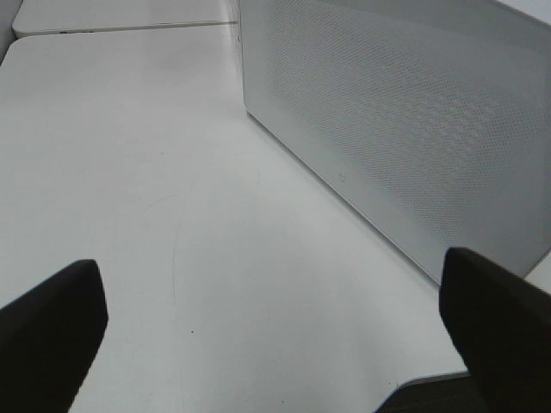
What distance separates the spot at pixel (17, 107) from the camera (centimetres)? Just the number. 54.9
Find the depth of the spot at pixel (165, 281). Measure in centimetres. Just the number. 39.4
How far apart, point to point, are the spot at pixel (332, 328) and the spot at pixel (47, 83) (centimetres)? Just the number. 49.2
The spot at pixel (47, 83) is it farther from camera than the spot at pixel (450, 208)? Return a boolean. True
